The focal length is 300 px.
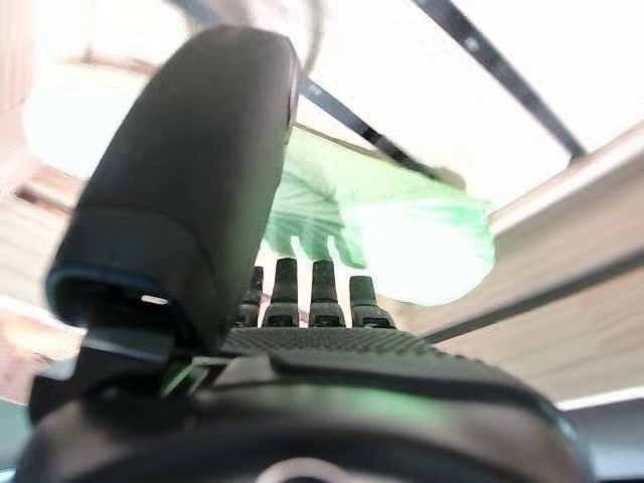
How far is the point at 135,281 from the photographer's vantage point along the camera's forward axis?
0.05 meters

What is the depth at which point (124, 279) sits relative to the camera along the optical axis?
1.94 inches

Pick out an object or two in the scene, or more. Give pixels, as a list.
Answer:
- cabbage (403, 216)

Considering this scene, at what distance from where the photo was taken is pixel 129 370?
0.05 meters

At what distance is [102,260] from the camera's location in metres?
0.05

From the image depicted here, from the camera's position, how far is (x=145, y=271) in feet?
0.16

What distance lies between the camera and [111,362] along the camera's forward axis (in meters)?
0.05

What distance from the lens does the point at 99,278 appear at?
4.9 centimetres

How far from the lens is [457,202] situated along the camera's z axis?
0.16 meters
